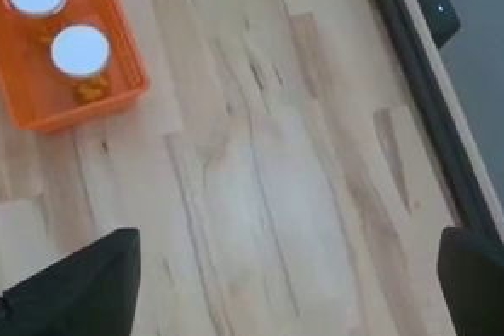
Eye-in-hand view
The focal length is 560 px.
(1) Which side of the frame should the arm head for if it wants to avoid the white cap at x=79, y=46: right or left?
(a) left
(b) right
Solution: b
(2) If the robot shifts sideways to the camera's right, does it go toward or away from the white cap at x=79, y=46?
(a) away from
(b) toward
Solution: a
